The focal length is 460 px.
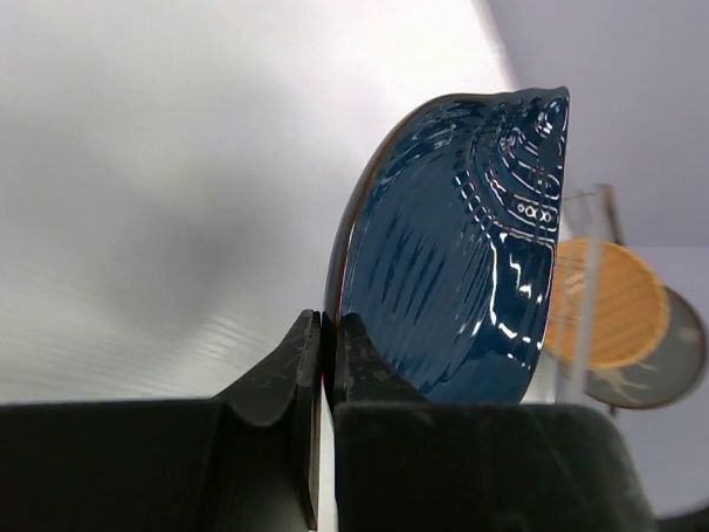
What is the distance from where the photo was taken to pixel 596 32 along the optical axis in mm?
542

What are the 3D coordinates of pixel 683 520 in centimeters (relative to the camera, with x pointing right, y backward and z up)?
(21.8, -30.0, -16.9)

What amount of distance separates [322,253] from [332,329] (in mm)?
184

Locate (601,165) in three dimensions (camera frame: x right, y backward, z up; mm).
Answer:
(409, -753, 166)

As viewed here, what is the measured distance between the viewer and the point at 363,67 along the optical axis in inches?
13.21

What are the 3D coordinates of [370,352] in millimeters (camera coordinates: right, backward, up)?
(4, -104, -20)

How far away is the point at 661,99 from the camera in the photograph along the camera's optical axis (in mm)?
602

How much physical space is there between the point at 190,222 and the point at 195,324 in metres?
0.051

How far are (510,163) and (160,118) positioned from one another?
0.158 meters

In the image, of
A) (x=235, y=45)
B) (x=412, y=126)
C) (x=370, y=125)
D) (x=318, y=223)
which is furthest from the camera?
(x=370, y=125)

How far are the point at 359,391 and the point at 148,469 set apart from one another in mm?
54

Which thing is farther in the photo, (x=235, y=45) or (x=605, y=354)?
(x=605, y=354)

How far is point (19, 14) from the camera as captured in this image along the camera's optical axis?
0.168 meters

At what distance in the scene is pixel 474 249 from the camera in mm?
180

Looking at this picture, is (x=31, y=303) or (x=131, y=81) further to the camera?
(x=131, y=81)

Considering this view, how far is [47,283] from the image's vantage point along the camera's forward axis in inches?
6.98

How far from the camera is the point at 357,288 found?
0.481 ft

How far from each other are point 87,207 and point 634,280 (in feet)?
2.079

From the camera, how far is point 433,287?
169 millimetres

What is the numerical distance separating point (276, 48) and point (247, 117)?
50mm

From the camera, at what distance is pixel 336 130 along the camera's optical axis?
0.313 metres

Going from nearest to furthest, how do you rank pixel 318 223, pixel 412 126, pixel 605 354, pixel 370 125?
pixel 412 126 → pixel 318 223 → pixel 370 125 → pixel 605 354

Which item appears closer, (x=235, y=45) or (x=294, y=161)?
(x=235, y=45)
